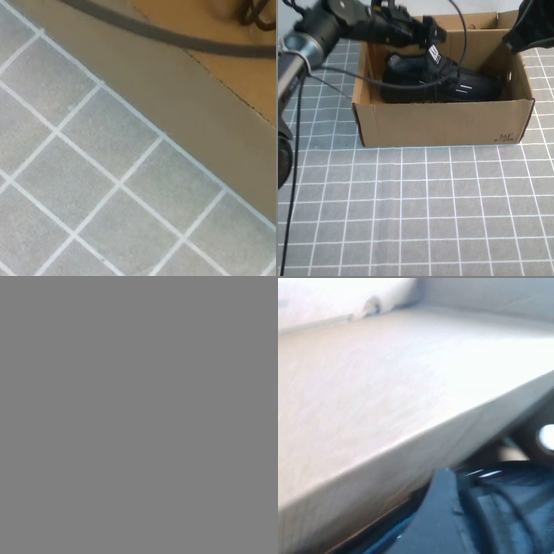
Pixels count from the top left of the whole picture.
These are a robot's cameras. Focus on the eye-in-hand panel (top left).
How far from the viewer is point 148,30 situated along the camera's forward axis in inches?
12.84

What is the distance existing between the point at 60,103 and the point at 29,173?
46 millimetres

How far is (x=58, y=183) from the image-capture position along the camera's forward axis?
1.413ft

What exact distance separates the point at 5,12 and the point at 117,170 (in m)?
0.116

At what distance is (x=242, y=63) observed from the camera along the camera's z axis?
0.455 meters

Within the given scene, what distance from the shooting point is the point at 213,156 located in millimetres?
405

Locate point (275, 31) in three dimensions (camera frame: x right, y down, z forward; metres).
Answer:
(0.083, -0.064, 0.462)

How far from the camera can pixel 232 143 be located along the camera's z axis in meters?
0.366

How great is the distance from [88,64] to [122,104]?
30 mm

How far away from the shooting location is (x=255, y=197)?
16.23 inches

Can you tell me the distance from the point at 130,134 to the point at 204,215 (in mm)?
63

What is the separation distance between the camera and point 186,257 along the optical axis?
420 millimetres

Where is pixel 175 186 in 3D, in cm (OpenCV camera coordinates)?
(2.1, 2.8, 43.3)

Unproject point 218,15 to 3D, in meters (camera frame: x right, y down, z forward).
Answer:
(0.049, -0.074, 0.464)

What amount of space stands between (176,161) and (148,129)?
0.97 inches

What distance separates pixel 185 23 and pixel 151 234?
130mm

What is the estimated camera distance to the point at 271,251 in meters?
0.423

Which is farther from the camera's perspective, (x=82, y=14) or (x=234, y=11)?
(x=234, y=11)

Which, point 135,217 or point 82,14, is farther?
point 135,217

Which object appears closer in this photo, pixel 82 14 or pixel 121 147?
pixel 82 14

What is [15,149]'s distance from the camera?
0.436 metres
